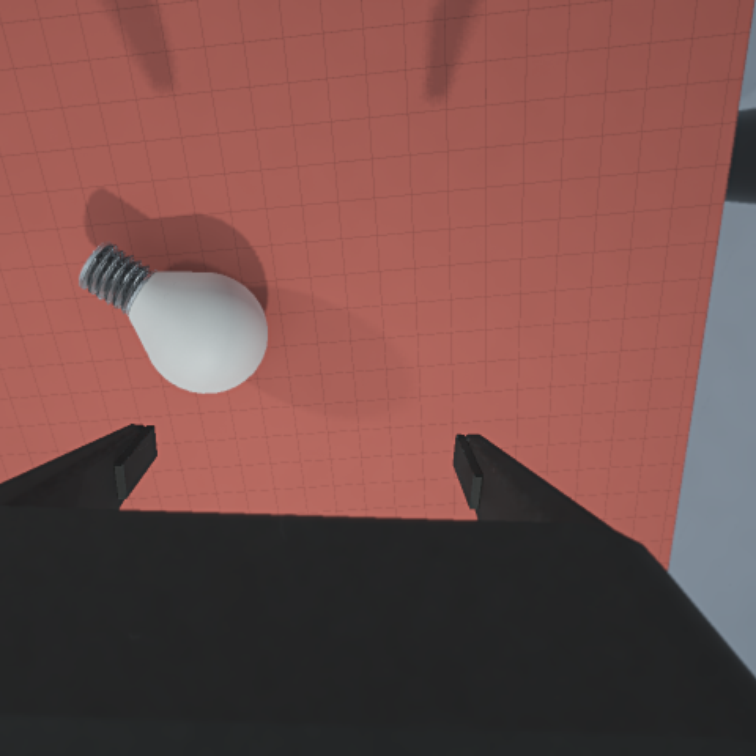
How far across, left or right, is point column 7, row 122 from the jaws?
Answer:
The lateral shift required before the jaws line up with point column 7, row 122 is 15.0cm to the left.
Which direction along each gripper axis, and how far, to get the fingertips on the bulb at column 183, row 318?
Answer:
From the current fingertip position, the bulb at column 183, row 318 is reached by moving 5.9cm to the left, 1.5cm up and 9.1cm forward.
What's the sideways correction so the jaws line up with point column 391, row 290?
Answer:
The TCP must translate sideways to align with point column 391, row 290, by 3.4cm to the right.
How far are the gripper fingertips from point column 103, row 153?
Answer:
Point column 103, row 153 sits 19.7cm from the gripper's fingertips.
